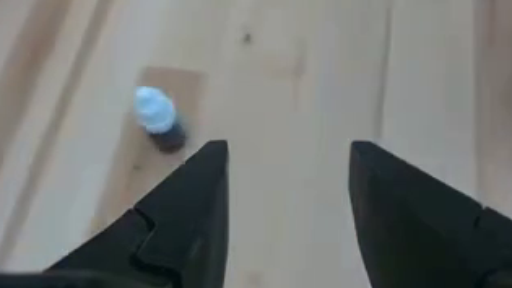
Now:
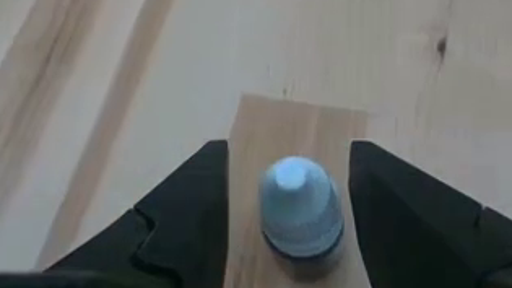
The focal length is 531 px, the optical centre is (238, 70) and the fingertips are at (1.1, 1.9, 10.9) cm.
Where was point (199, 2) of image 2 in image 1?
[121, 16]
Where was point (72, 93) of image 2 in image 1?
[50, 69]
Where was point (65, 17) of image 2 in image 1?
[45, 26]
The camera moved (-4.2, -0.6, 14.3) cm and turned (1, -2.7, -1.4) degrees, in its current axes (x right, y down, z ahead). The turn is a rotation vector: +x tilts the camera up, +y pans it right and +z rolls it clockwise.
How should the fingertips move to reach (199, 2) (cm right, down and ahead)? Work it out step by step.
Match in image 1: (121, 16)
Lens distortion: small
Without the rotation = (121, 16) rotated by (-1, 2.7, 1.4) degrees = (148, 23)
Parallax in x = 148 - 199 = -51 px
Pixels from centre = 148 - 238 = -90 px
Depth = (focal length · move right - pixels from centre · move ahead) / parallax = (531 · (-4.2) - (-90) · 14.3) / (-51) = (-2230.2 - (-1287)) / (-51) = -943.2 / (-51) = 18.5 cm
Right of the camera = (x - centre x) · depth / focal length = (199 - 238) · 18.5 / 531 = -1.4 cm
Down from the camera = (y - centre y) · depth / focal length = (2 - 70) · 18.5 / 531 = -2.4 cm
Offset = (right, down, depth) - fingertips = (-1.4, -2.4, 18.5) - (1.1, 1.9, 10.9) = (-2.5, -4.3, 7.6) cm
Would the fingertips close on that exact spot? no
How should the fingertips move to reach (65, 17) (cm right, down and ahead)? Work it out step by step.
Match in image 1: (45, 26)
Lens distortion: small, but the parallax is too slight for a reliable depth
Estimated depth ≈ 19.1 cm
Right of the camera = (x - centre x) · depth / focal length = (65 - 238) · 19.1 / 531 = -6.2 cm
Down from the camera = (y - centre y) · depth / focal length = (17 - 70) · 19.1 / 531 = -1.9 cm
Offset = (right, down, depth) - fingertips = (-6.2, -1.9, 19.1) - (1.1, 1.9, 10.9) = (-7.3, -3.8, 8.2) cm
Would the fingertips close on that exact spot? no
